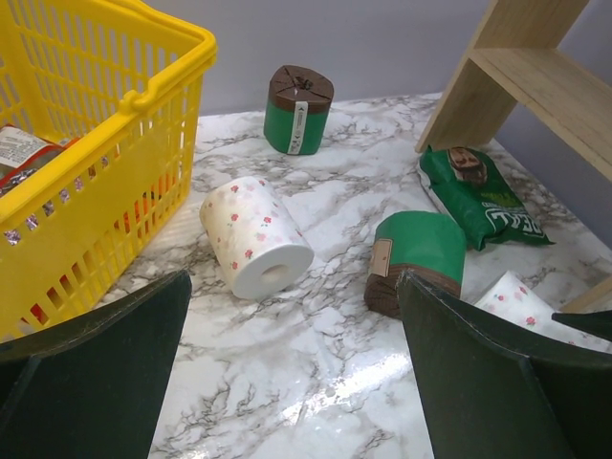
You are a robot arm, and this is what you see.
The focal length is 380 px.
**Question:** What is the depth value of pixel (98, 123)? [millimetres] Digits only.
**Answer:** 531

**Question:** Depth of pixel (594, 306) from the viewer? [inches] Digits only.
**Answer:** 19.7

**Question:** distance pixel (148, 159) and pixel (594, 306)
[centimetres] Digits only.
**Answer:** 58.9

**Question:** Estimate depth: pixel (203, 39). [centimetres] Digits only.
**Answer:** 39.3

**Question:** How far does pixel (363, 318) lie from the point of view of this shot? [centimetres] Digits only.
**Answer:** 49.6

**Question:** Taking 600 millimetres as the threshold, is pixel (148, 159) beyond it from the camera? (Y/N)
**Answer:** N.

